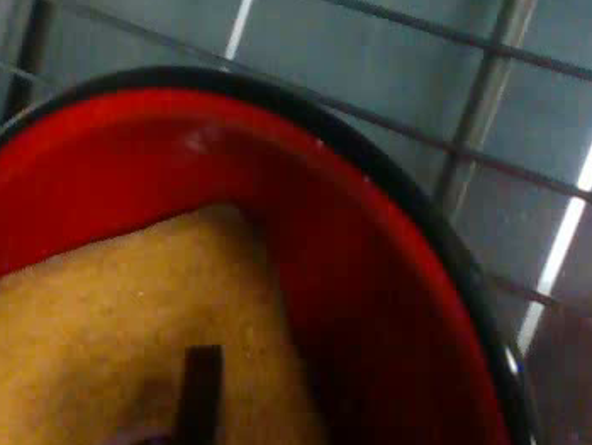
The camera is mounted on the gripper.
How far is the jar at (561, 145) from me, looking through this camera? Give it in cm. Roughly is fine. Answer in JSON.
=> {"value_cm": null}
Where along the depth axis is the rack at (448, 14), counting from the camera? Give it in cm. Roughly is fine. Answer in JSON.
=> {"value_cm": 31}
